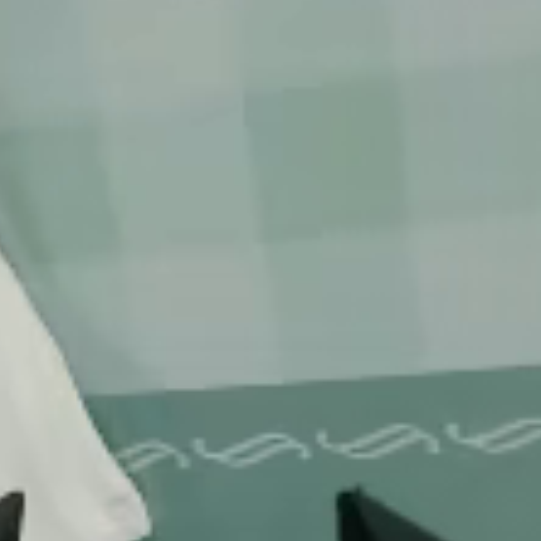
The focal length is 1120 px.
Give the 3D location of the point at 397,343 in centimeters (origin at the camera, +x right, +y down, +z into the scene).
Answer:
(3.4, 2.0, 30.7)

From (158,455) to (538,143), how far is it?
0.447 ft

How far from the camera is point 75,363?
322 millimetres

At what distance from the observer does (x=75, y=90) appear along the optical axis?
30.5 centimetres

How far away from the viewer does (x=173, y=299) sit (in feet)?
1.030

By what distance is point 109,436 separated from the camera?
1.069 feet

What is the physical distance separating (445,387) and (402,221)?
0.047 metres

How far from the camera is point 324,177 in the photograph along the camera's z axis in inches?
11.83

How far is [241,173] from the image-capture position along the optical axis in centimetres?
30.4

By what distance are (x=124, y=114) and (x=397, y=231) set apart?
0.263ft

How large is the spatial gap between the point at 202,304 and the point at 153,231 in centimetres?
2.5

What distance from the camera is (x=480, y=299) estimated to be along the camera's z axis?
30.1cm

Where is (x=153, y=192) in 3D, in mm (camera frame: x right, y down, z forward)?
(-32, -22, 308)

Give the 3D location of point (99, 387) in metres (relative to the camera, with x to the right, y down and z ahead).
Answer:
(-0.050, 0.034, 0.323)

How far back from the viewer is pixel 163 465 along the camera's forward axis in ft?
1.066

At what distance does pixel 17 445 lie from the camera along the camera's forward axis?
33.0cm

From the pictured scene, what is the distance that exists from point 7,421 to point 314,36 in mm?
144

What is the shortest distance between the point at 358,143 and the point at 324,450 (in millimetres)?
87
